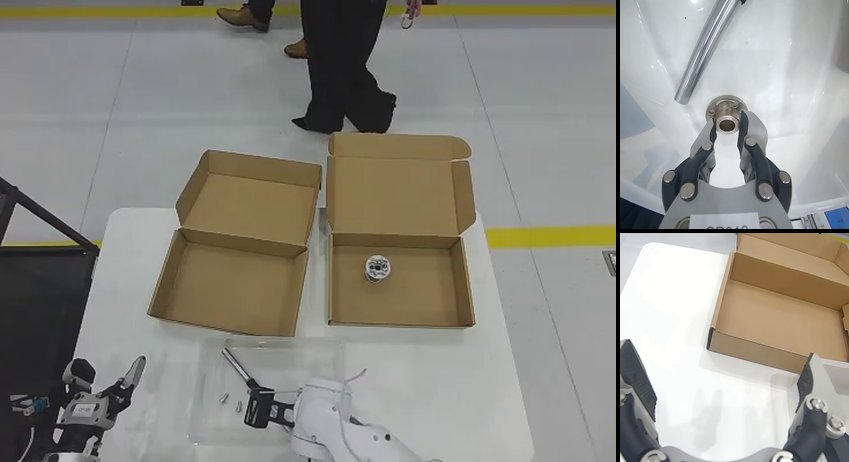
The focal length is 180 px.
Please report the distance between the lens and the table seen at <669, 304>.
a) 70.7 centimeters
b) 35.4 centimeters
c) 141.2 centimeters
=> b
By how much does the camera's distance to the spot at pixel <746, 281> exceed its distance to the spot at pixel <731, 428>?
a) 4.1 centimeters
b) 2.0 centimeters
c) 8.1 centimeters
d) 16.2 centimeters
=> d
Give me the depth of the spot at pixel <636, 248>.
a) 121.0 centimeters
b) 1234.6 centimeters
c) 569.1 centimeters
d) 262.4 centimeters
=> a
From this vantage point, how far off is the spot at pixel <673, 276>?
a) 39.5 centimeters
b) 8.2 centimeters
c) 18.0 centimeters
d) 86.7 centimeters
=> a
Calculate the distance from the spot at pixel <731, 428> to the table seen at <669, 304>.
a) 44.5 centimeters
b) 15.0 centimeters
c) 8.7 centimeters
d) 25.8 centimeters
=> d
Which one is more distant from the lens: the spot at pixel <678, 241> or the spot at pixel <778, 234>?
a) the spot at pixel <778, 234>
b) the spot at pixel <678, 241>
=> b
